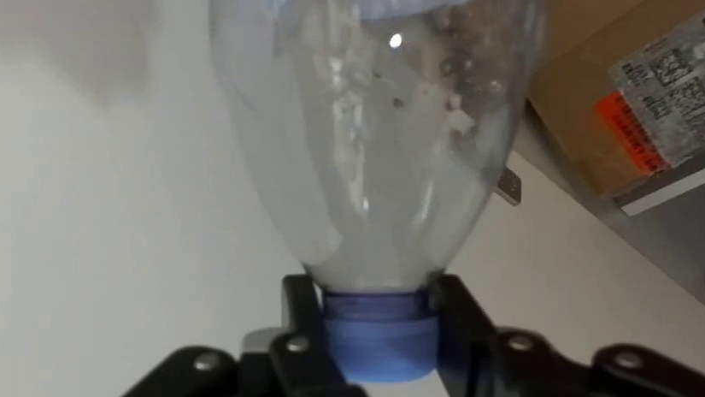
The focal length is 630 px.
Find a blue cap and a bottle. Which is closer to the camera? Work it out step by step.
Blue cap: at (380, 324), depth ≈ 15.3 cm
Bottle: at (377, 38), depth ≈ 13.2 cm
Depths: 13.2 < 15.3
Closer: bottle
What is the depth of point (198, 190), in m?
0.247
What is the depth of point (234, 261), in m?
0.246
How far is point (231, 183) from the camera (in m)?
0.259
